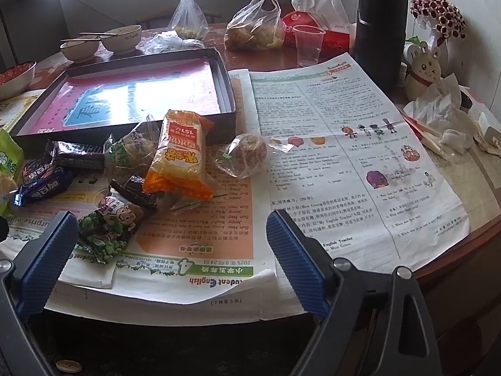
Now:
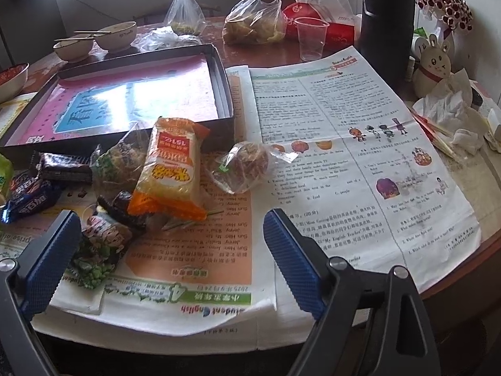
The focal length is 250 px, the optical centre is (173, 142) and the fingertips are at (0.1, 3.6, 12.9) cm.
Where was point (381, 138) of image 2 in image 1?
[372, 135]
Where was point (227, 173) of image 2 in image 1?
[230, 160]
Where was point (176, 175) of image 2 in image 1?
[186, 158]
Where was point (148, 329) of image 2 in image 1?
[158, 299]
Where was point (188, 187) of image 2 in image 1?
[197, 168]
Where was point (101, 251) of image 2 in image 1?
[114, 228]
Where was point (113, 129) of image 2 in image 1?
[122, 123]
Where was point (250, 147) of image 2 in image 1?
[251, 138]
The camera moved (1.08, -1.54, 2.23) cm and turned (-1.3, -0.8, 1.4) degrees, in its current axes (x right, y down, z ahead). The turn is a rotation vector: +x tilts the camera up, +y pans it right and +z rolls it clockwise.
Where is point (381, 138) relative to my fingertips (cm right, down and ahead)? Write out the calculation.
Same point in image 1: (372, 135)
Lens distortion: too large to triangulate
Depth ≈ 22.1 cm
Right of the camera ≈ 24.8 cm
Down from the camera ≈ -0.6 cm
Offset = (right, down, depth) − fingertips = (24.8, -0.6, 22.1) − (0.1, 3.6, 12.9) = (24.7, -4.2, 9.2) cm
Between the fingers? no
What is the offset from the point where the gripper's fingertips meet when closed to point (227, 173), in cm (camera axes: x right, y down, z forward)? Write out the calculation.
Same point in image 1: (230, 160)
Lens distortion: small
Corrected for the turn = (230, 160) rotated by (1.3, 0.8, -1.4) degrees = (234, 153)
Parallax in y = 153 − 173 = -20 px
Pixels from centre = 153 − 142 = 11 px
Depth = (focal length × move down − pixels from centre × move ahead) ÷ parallax = (250 × (-1.54) − 11 × 2.23) ÷ (-20) = (-385 − 24.53) ÷ (-20) = -409.53 ÷ (-20) = 20.5 cm
Right of the camera = (x − centre x) × depth ÷ focal length = (227 − 173) × 20.5 ÷ 250 = 4.4 cm
Down from the camera = (y − centre y) × depth ÷ focal length = (173 − 142) × 20.5 ÷ 250 = 2.5 cm
Offset = (right, down, depth) − fingertips = (4.4, 2.5, 20.5) − (0.1, 3.6, 12.9) = (4.3, -1.1, 7.6) cm
Between the fingers? no
